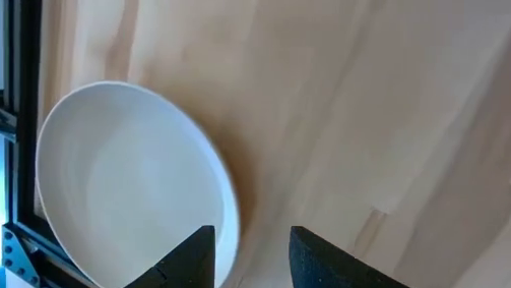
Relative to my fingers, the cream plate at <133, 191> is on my left.
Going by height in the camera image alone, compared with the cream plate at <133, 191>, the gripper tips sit lower.
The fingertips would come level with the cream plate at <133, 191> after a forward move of 18 centimeters.
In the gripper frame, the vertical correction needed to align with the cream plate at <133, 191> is 5 centimeters down.
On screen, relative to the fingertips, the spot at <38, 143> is higher.
